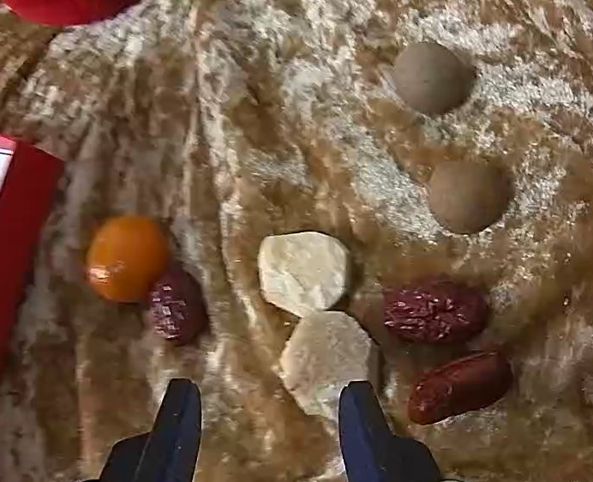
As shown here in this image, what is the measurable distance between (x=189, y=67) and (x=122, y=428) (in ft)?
0.498

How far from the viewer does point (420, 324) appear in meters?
0.146

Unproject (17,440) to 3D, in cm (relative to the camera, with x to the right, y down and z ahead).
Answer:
(-13.1, 9.4, 21.1)

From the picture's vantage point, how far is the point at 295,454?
15.8 cm

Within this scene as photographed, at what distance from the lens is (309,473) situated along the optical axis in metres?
0.155

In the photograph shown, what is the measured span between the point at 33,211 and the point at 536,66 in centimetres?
22.3

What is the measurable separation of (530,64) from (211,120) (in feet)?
0.385

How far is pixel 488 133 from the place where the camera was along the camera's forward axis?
0.154 meters

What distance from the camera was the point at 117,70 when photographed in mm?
238

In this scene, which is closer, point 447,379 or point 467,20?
point 447,379

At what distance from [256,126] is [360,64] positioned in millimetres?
43

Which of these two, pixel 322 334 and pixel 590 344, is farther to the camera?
pixel 322 334

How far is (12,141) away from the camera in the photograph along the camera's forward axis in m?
0.217

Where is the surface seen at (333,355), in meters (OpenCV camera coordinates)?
(0.011, 0.034, 0.153)

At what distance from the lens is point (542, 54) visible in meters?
0.148

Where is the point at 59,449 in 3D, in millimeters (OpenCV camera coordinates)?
(-102, 90, 198)

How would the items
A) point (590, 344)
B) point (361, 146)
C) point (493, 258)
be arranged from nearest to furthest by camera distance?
point (590, 344)
point (493, 258)
point (361, 146)

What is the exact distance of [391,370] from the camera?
155 millimetres

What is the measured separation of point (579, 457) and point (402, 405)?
0.184 ft

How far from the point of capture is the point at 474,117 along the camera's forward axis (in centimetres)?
15.7

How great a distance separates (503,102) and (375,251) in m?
0.063

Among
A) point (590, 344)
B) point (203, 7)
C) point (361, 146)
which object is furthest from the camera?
point (203, 7)
